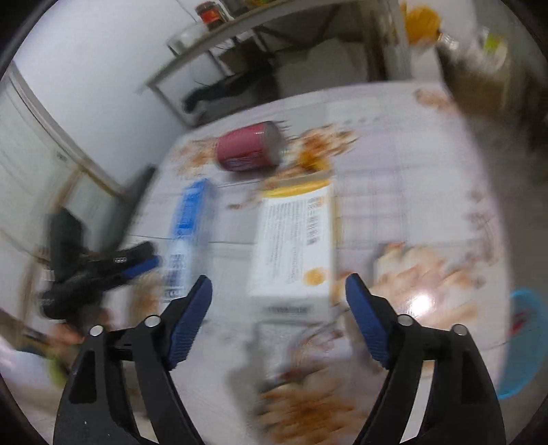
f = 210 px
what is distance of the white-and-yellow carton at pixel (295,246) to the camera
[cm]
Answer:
Approximately 20.4 cm.
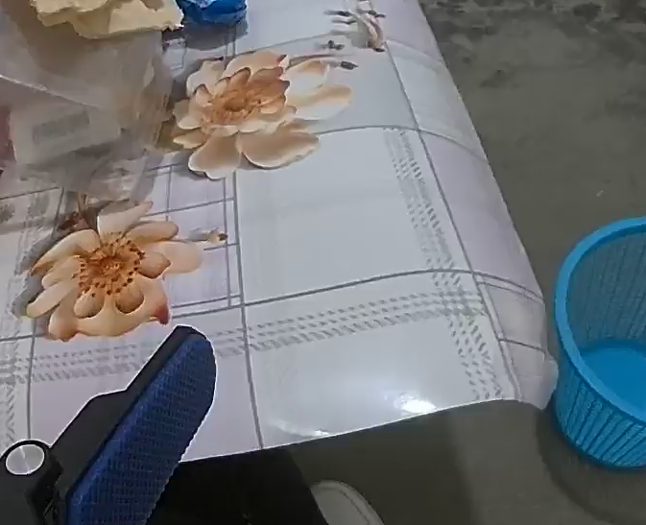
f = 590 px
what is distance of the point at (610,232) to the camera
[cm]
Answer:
Approximately 54.1 cm.
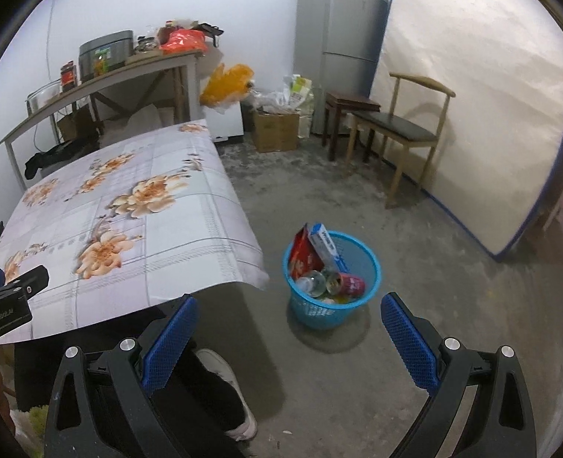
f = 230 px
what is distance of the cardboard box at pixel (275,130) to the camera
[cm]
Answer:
Approximately 138.5 cm.
